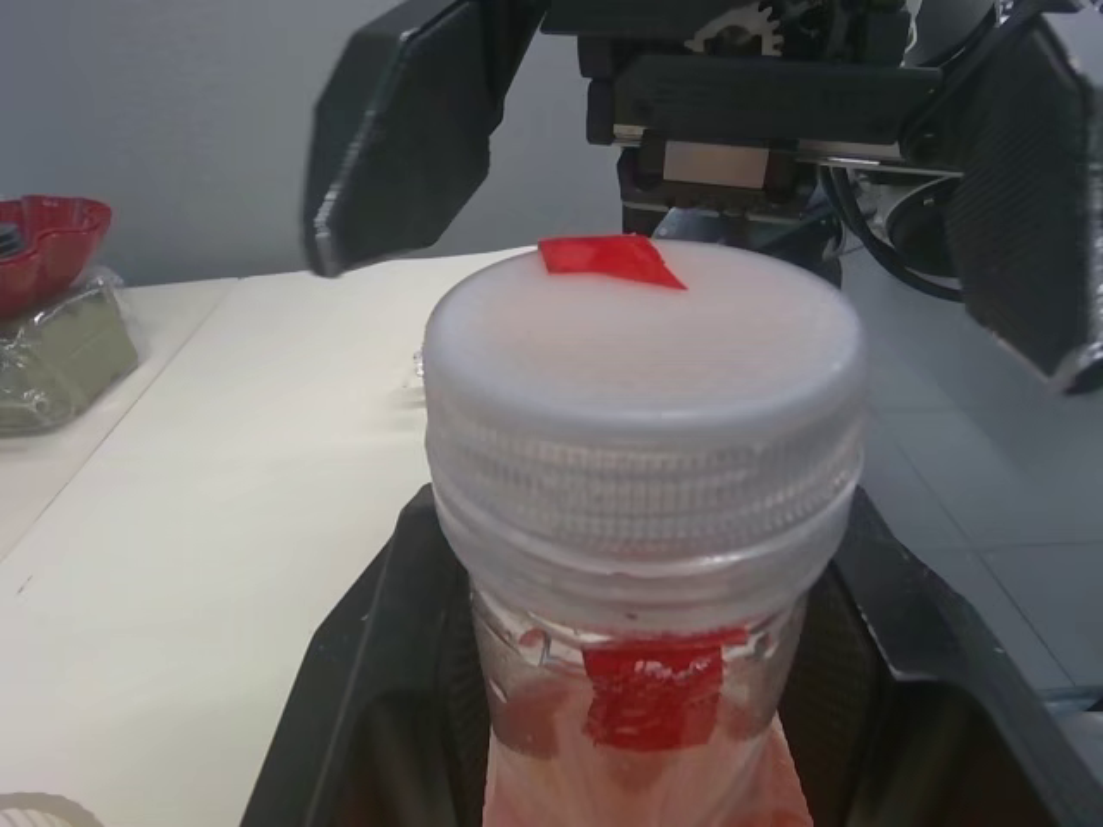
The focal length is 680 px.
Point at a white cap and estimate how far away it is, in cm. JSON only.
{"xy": [710, 503], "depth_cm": 5.2}
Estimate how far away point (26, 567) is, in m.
0.32
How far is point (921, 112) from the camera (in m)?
0.10
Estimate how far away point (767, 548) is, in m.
0.05
